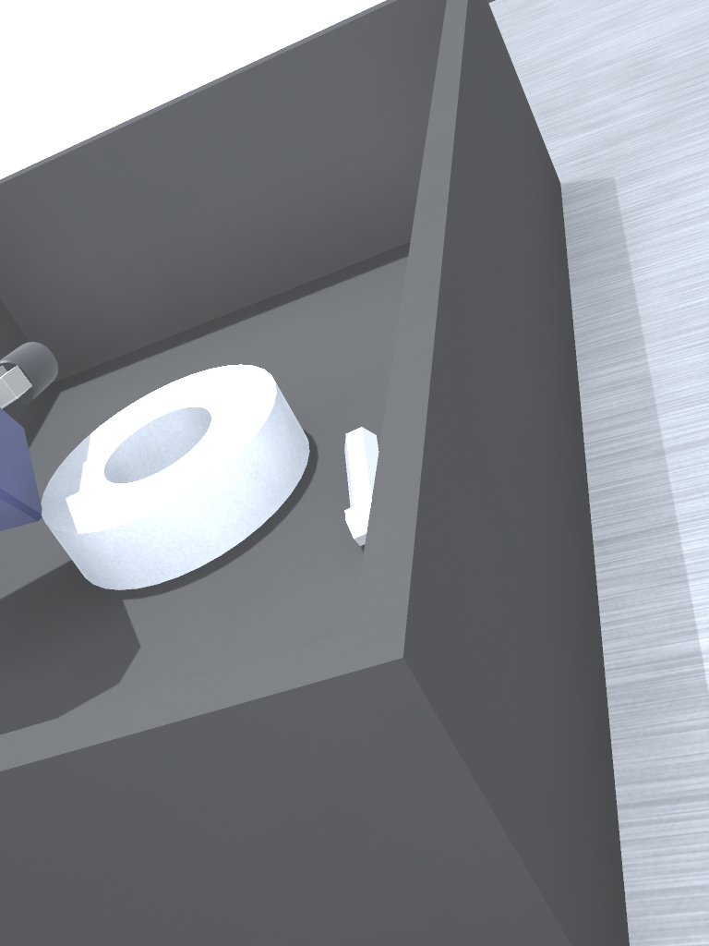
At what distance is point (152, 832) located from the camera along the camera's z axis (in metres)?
0.148

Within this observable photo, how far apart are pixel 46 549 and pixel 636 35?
30.7cm

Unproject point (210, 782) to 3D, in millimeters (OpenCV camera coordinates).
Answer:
(-16, 35, 142)

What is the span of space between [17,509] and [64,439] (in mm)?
110

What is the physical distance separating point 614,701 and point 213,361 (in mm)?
228

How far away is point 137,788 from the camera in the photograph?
0.144 metres

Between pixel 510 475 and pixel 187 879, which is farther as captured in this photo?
pixel 510 475

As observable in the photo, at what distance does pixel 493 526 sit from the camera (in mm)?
182

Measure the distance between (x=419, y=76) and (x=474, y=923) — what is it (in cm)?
29.5

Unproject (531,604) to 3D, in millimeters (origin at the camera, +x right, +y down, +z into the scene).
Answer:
(26, 19, 188)

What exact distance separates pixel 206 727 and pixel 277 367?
0.840 ft

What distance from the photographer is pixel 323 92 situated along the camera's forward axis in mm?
395

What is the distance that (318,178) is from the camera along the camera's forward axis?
16.16 inches

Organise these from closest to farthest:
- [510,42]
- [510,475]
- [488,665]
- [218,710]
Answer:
[218,710] → [488,665] → [510,475] → [510,42]

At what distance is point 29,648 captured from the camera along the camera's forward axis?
316 mm

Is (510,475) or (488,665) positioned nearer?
(488,665)

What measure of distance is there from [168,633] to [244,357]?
0.133m

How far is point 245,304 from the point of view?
439mm

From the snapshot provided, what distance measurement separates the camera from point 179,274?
0.435 metres

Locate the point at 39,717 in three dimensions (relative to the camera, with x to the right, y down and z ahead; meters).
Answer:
(-0.072, 0.055, 0.289)

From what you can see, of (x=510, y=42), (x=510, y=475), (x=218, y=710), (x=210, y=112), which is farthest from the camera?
(x=510, y=42)

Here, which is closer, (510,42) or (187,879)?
(187,879)

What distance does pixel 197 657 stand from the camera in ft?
0.918
